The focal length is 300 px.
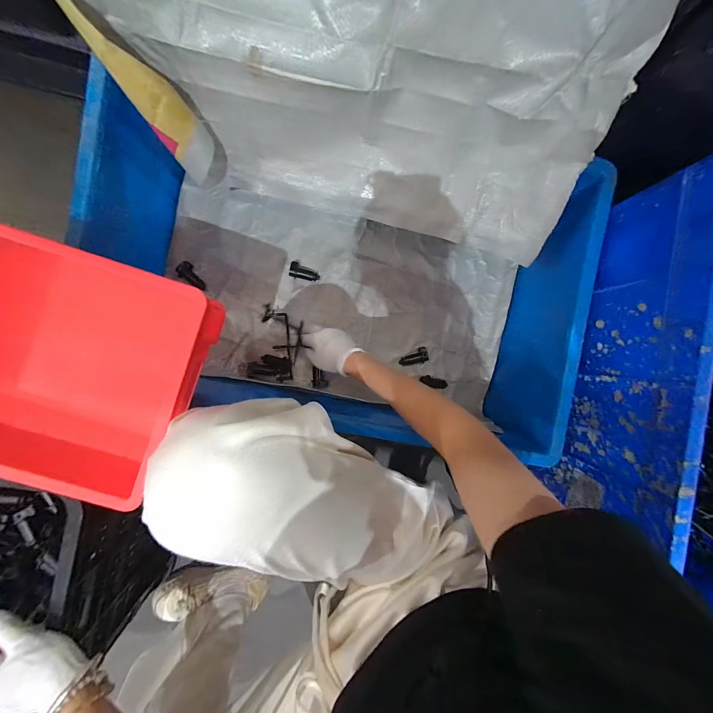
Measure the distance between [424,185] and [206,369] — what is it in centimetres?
53.5

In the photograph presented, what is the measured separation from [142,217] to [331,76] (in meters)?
0.387

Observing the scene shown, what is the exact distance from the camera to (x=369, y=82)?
0.397 meters

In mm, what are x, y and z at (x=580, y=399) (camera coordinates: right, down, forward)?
(375, 72, 501)

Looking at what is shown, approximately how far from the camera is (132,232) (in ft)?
1.664

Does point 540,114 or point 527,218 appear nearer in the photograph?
point 540,114

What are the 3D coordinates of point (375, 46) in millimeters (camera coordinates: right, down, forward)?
(24, -385, 372)

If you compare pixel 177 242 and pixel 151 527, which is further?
pixel 177 242

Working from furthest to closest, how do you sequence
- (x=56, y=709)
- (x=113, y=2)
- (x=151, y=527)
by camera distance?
(x=113, y=2) > (x=56, y=709) > (x=151, y=527)

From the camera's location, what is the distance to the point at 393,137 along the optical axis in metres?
0.463

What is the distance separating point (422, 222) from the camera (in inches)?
20.93

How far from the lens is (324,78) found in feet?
1.333

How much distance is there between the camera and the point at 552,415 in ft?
1.590

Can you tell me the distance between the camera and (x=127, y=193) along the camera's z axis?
48.5 cm

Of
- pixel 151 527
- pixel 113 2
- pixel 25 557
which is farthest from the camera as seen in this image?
pixel 25 557

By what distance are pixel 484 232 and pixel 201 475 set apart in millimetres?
531

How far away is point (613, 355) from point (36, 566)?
93.7cm

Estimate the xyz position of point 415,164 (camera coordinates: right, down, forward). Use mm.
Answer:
(95, -311, 485)

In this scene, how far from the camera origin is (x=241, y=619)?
0.536 metres

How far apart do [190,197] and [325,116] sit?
33.0 centimetres

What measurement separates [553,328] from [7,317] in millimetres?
828

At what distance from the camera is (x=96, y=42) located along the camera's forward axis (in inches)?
13.67

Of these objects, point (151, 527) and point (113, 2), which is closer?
point (151, 527)
